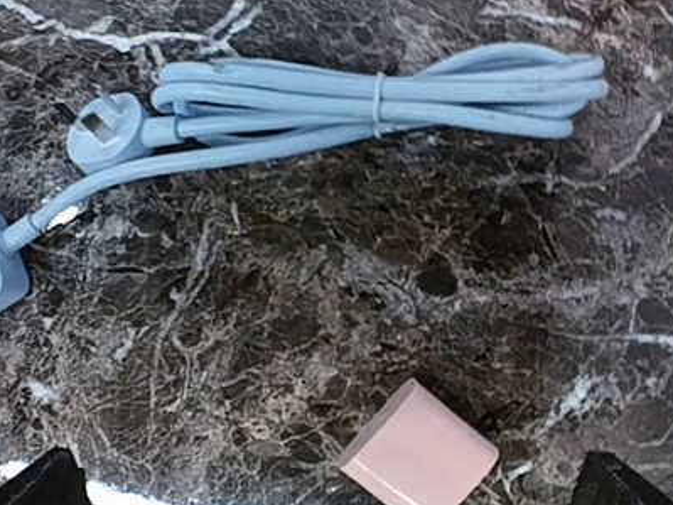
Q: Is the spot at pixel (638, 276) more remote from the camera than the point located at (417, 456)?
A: yes
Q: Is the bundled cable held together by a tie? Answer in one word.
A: Yes
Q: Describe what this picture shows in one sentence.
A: A bundled light blue power cable with a plug and a small pink object lie on a dark, marbled surface, with black gripper tips at the bottom corners.
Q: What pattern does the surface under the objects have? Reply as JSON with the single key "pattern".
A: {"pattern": "marbled with light veins"}
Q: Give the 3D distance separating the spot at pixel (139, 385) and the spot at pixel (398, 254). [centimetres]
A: 11.9
